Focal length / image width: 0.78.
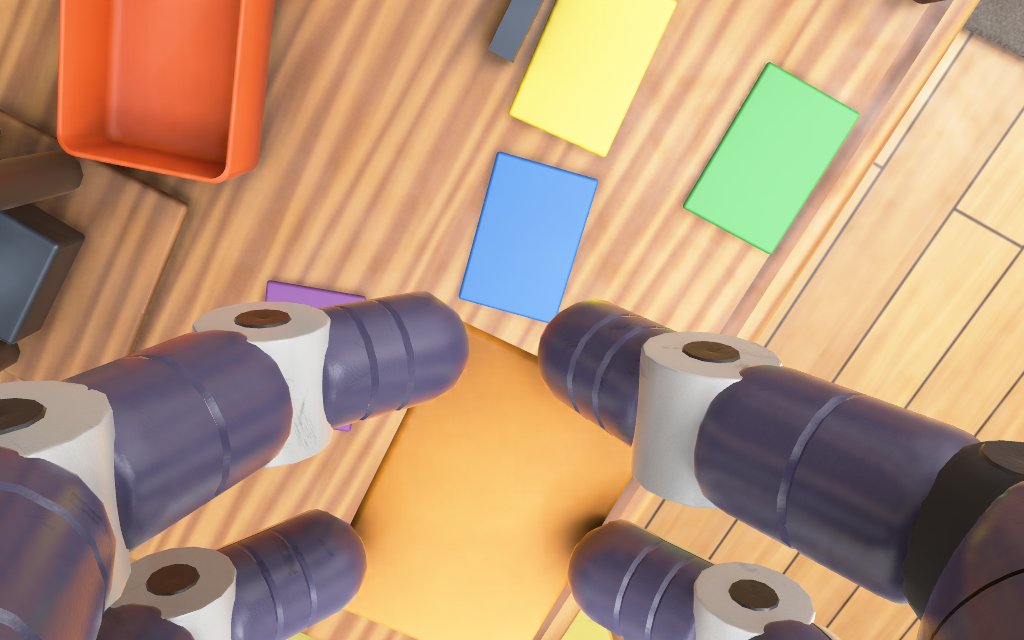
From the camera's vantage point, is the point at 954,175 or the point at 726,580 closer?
the point at 726,580

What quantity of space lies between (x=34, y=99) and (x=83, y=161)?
46 mm

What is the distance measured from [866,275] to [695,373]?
1.243m

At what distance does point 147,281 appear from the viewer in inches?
18.66

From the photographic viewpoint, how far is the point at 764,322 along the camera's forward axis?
0.484 meters

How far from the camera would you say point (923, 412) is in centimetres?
133.2

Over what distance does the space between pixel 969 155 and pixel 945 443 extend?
128.2cm

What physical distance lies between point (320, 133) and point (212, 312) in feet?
1.044

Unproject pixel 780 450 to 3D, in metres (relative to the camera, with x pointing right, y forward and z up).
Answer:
(0.043, 0.128, -0.021)

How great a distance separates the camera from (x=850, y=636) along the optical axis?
57.63 inches

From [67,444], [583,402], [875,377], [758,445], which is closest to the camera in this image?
[67,444]

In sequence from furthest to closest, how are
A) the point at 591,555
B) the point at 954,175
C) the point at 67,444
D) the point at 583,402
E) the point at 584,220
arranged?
the point at 954,175 > the point at 584,220 > the point at 591,555 > the point at 583,402 > the point at 67,444

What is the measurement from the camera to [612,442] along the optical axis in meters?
0.205

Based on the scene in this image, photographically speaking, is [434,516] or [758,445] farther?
[434,516]

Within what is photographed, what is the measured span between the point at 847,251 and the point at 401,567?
1188 millimetres

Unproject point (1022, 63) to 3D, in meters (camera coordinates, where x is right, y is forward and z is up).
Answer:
(0.738, 1.168, 0.371)

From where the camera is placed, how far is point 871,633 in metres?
1.461

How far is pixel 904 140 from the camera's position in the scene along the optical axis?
1204mm

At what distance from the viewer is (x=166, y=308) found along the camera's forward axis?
49.1 cm

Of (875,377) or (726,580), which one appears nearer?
(726,580)

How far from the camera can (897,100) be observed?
0.444 metres

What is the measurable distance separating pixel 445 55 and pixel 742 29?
161 millimetres

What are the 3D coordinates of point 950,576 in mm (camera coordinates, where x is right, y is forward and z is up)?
(52, 95, -30)
